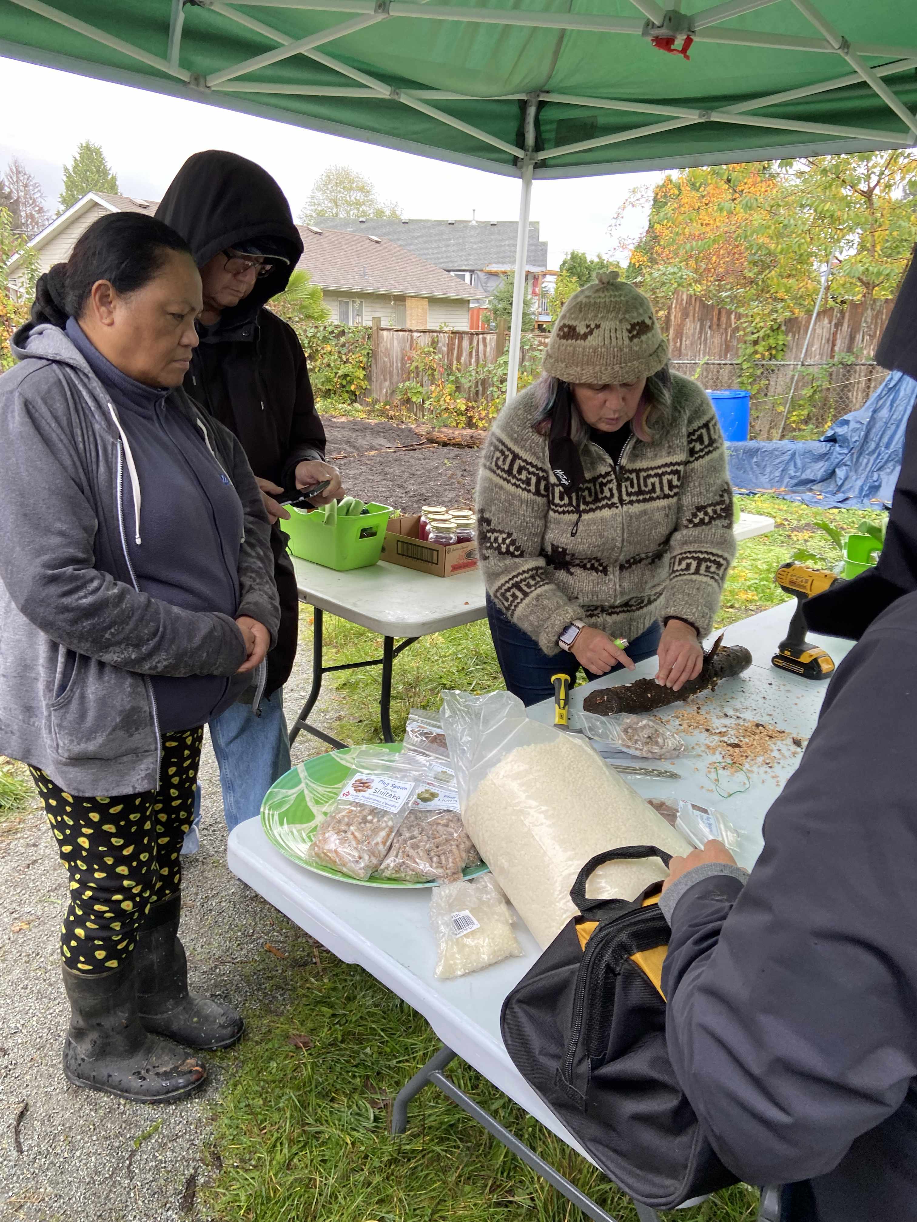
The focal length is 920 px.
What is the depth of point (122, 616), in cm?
131.5
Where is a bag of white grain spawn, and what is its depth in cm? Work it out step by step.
Pixel: (545, 809)
Endpoints: (443, 694), (626, 897)
Size in pixels = sqrt((626 - 443)^2 + (897 - 694)^2) = 273 px
Actual size: about 34.8 cm
Depth = focal length * actual size / size in pixels = 920 * 34.8 / 273 = 117.3 cm
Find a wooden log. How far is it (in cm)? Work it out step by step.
Pixel: (666, 696)
Endpoints: (587, 711), (751, 659)
Size in pixels = sqrt((751 - 587)^2 + (711 - 659)^2) = 172 px
Actual size: about 31.9 cm
Depth = focal length * actual size / size in pixels = 920 * 31.9 / 172 = 170.6 cm
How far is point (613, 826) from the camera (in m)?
1.147
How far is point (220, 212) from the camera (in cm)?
164.5
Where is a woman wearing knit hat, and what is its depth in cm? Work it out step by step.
Pixel: (603, 504)
Endpoints: (592, 676), (618, 280)
Size in pixels = sqrt((618 - 592)^2 + (676 - 280)^2) = 397 px
Actual size: about 80.9 cm
Depth = focal length * actual size / size in pixels = 920 * 80.9 / 397 = 187.5 cm
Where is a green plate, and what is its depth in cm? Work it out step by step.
Pixel: (303, 821)
Endpoints: (272, 785), (472, 877)
Size in pixels = sqrt((472 - 272)^2 + (877 - 785)^2) = 220 px
Actual size: about 31.7 cm
Depth = focal length * actual size / size in pixels = 920 * 31.7 / 220 = 132.6 cm
